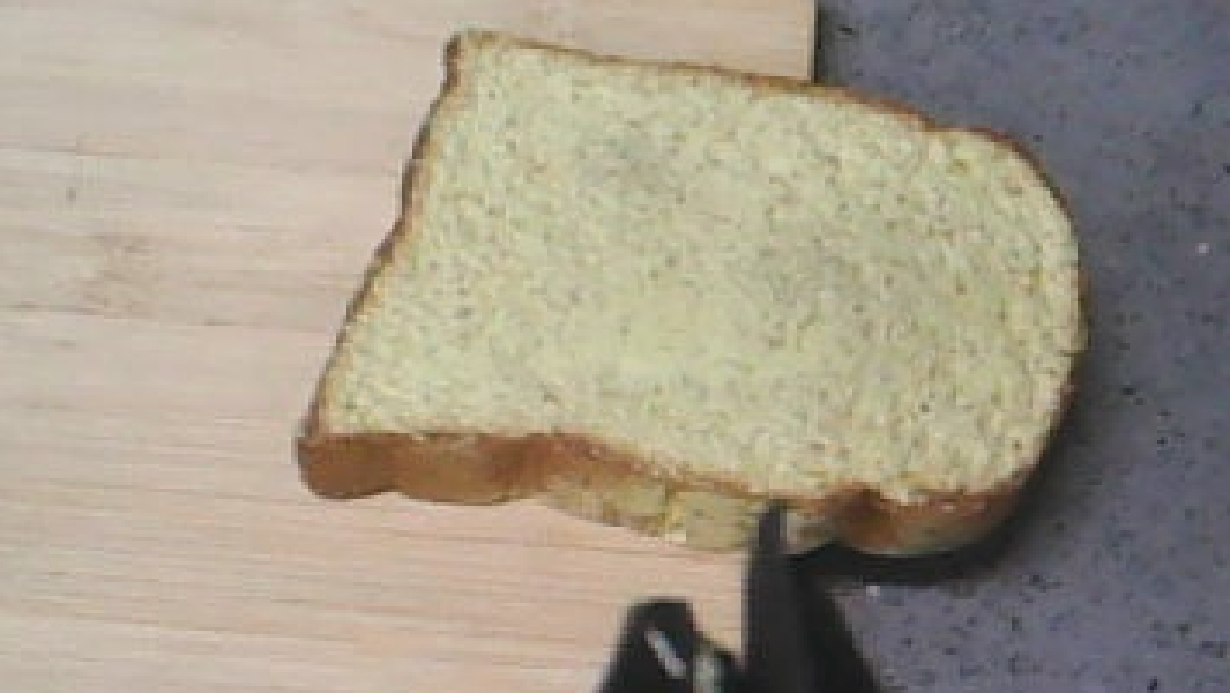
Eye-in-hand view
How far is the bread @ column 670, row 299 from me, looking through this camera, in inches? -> 13.2 inches
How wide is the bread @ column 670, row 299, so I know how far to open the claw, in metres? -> 0.138 metres
